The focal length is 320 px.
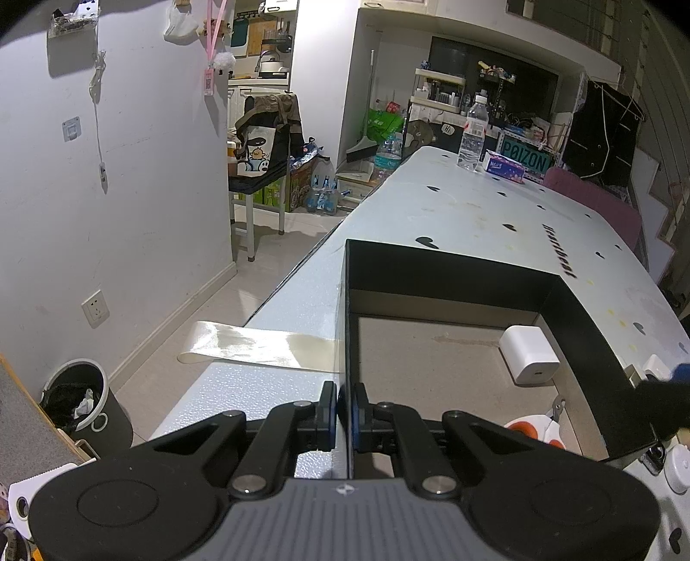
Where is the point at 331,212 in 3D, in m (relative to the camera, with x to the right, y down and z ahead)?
(-0.086, -0.711, 2.148)

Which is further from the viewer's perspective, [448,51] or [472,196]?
[448,51]

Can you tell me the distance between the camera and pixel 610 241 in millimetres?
620

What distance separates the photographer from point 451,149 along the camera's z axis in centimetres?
177.6

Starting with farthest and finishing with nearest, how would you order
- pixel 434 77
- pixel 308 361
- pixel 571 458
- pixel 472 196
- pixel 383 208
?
pixel 434 77 → pixel 472 196 → pixel 383 208 → pixel 308 361 → pixel 571 458

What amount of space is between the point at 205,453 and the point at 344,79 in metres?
2.180

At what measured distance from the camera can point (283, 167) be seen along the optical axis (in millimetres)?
1435

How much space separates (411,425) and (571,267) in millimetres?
503

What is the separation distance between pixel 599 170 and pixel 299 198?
6.466 feet

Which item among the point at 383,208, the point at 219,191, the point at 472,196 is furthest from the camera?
the point at 219,191

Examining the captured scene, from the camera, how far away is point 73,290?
0.668 m

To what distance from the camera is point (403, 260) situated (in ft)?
0.769

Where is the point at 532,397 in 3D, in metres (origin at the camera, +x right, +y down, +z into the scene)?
(0.151, 0.065, 0.220)

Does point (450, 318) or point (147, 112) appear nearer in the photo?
point (450, 318)

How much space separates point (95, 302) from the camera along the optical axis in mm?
758

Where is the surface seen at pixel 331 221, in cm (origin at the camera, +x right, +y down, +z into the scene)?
(-8.0, -61.9, 207.3)

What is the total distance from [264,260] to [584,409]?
1593 millimetres

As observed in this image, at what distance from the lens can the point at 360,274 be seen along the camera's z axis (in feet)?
0.794

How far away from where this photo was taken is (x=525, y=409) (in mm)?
210

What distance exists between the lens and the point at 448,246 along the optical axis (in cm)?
39.6

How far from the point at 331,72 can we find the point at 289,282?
2.015 m

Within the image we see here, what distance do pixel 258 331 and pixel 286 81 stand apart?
226.1 centimetres

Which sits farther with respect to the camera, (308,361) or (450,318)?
(450,318)
